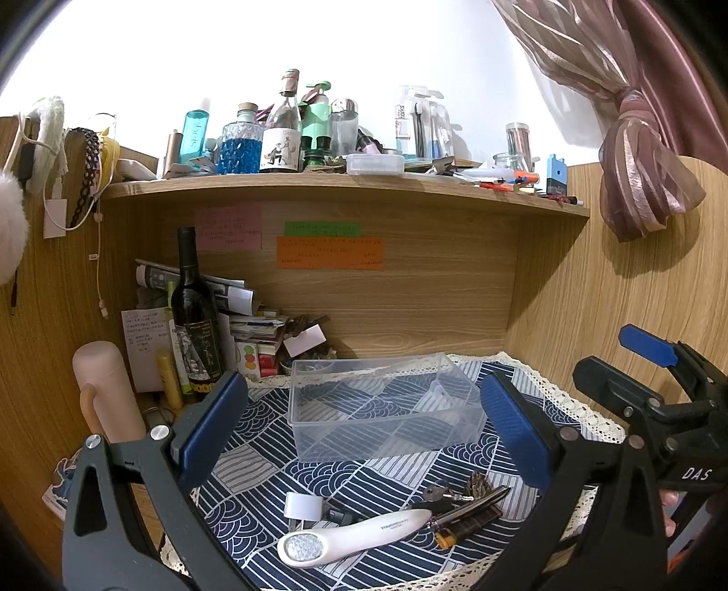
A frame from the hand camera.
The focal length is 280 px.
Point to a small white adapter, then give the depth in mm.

x=303, y=507, 203 mm

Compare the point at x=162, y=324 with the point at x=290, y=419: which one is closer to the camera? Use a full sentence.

Of the two, the point at x=162, y=324 and the point at x=290, y=419, the one nearest the camera is the point at x=290, y=419.

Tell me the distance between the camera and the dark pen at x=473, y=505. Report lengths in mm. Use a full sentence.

The distance from the camera to the dark pen at x=473, y=505 is 218 mm.

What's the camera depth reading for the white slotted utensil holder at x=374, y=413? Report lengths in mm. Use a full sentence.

There isn't a white slotted utensil holder in this view.

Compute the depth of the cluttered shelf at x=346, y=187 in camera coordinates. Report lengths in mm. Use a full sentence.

The range from the camera to the cluttered shelf at x=346, y=187 is 296 mm.

